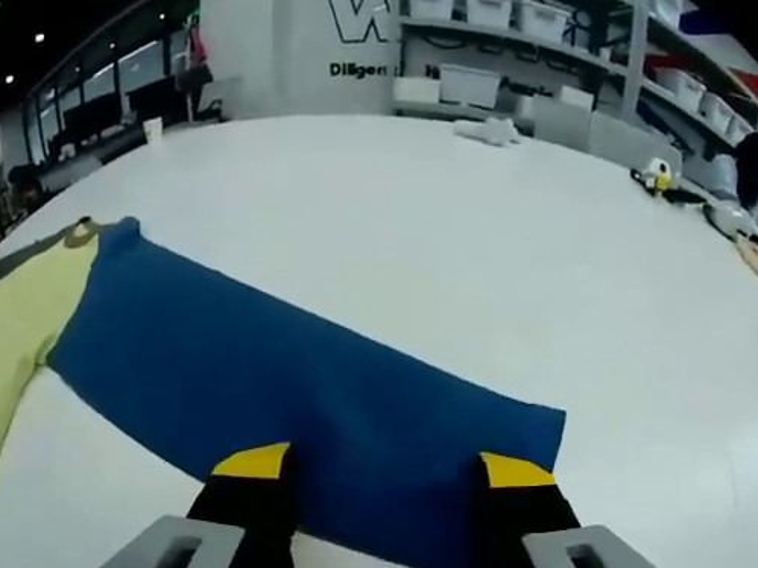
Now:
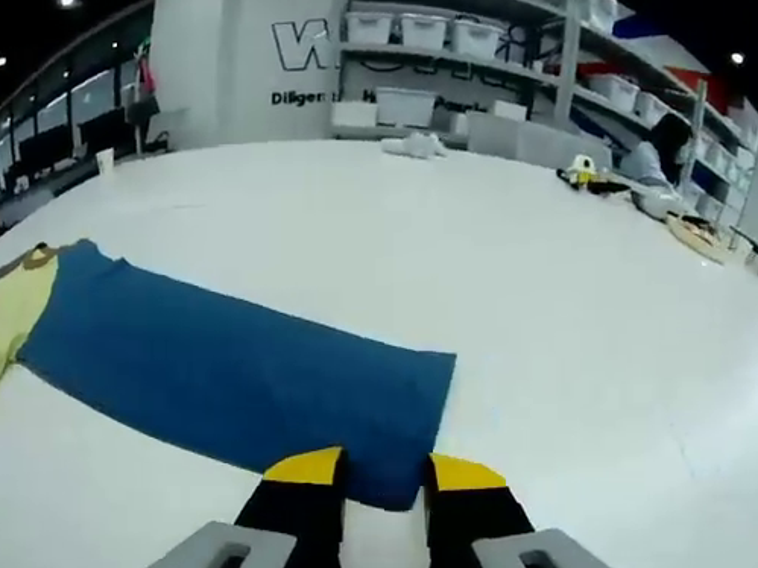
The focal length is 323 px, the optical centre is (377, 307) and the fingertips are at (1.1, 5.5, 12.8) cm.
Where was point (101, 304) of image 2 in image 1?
[136, 300]
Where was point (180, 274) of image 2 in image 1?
[219, 263]
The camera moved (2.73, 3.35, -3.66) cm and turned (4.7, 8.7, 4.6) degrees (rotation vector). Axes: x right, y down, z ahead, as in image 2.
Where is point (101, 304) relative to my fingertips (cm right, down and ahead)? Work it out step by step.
In image 1: (136, 300)
Lens distortion: too large to triangulate
Estimated depth ~ 18.6 cm
Right of the camera ~ -22.0 cm
Down from the camera ~ -0.3 cm
Offset = (right, down, depth) - fingertips = (-22.0, -0.3, 18.6) - (1.1, 5.5, 12.8) = (-23.1, -5.8, 5.8) cm
Between the fingers? no
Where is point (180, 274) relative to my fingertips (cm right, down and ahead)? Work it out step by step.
In image 1: (219, 263)
Lens distortion: too large to triangulate
Estimated depth ~ 23.1 cm
Right of the camera ~ -16.4 cm
Down from the camera ~ -2.8 cm
Offset = (right, down, depth) - fingertips = (-16.4, -2.8, 23.1) - (1.1, 5.5, 12.8) = (-17.5, -8.3, 10.3) cm
Between the fingers? no
